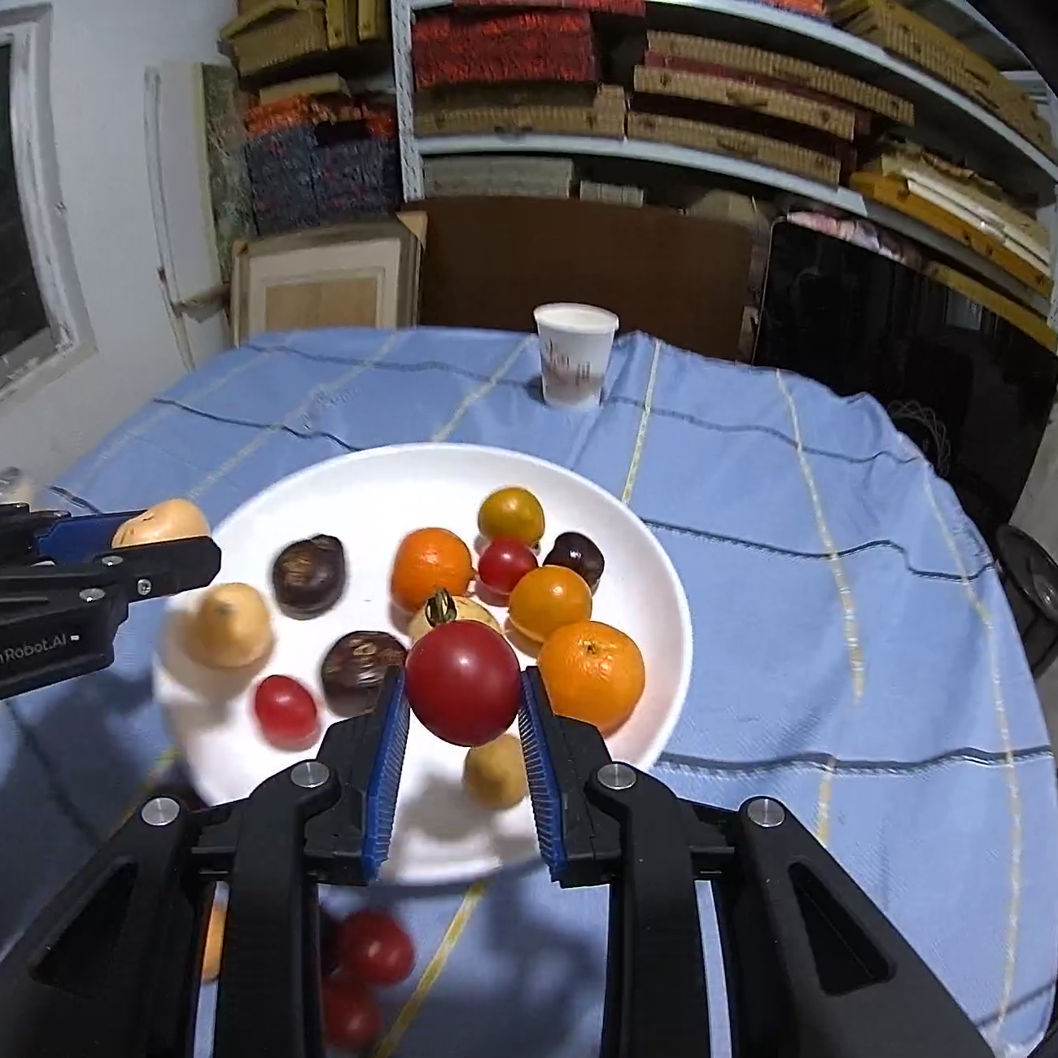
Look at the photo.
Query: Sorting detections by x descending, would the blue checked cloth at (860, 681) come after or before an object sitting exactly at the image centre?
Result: Before.
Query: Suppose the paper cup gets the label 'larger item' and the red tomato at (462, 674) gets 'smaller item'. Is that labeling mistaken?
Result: No.
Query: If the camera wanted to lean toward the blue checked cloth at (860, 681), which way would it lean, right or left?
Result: Right.
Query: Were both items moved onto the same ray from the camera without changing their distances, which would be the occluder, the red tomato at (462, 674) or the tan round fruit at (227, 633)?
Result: The red tomato.
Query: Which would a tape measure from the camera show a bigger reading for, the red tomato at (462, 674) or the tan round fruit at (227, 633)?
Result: The tan round fruit.
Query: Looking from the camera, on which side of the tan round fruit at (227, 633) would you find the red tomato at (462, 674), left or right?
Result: Right.
